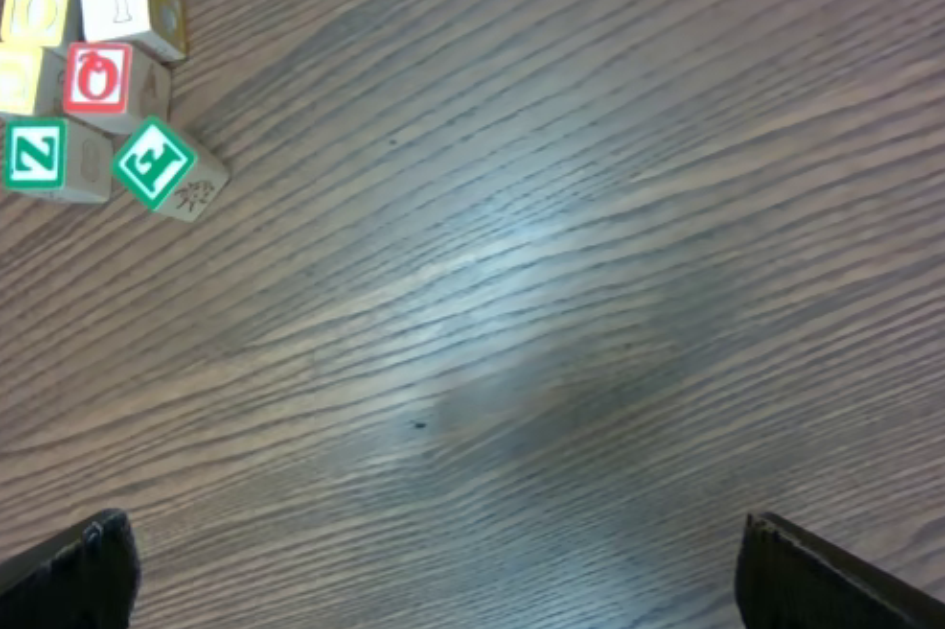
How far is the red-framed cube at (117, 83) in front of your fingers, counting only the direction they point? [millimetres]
Something like 204 millimetres.
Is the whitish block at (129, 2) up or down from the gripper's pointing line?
Go up.
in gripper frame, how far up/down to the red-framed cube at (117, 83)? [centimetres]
Move the gripper 5.3 centimetres up.
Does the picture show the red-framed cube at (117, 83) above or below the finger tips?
In the picture, the red-framed cube at (117, 83) is above the finger tips.
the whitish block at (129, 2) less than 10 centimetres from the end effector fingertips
No.
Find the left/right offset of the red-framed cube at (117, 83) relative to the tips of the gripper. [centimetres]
Probably 13.4 centimetres to the left.
